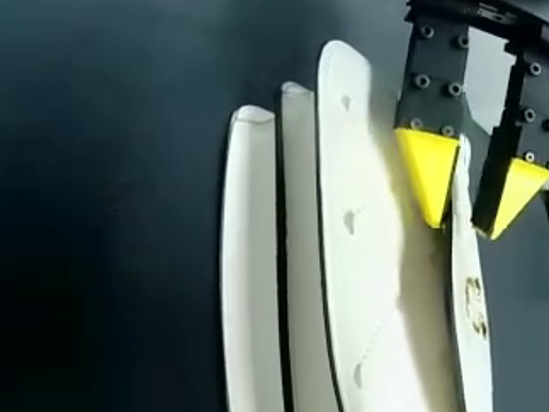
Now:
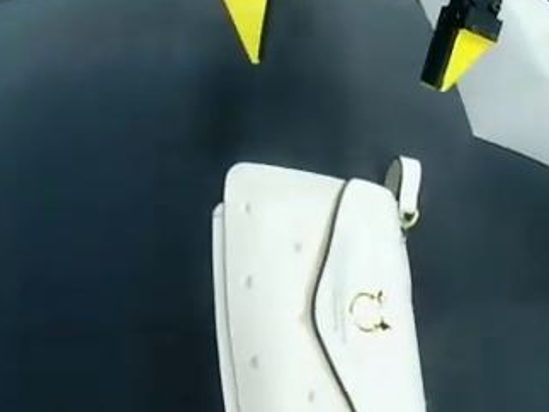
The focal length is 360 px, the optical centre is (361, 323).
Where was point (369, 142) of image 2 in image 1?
hidden
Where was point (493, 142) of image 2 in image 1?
[483, 130]
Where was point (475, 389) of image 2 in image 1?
hidden
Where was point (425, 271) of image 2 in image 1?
hidden
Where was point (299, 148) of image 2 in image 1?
hidden
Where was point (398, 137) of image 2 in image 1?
hidden
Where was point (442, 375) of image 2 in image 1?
hidden
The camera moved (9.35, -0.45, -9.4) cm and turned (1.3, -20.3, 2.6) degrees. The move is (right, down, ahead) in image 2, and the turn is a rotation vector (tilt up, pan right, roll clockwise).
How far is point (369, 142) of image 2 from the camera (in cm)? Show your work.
Same point in image 1: hidden, so can't triangulate
Depth by eye ≈ 32.2 cm
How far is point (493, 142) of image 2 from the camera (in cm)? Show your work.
Same point in image 1: (483, 130)
Lens distortion: too large to triangulate
Depth by eye ≈ 41.2 cm
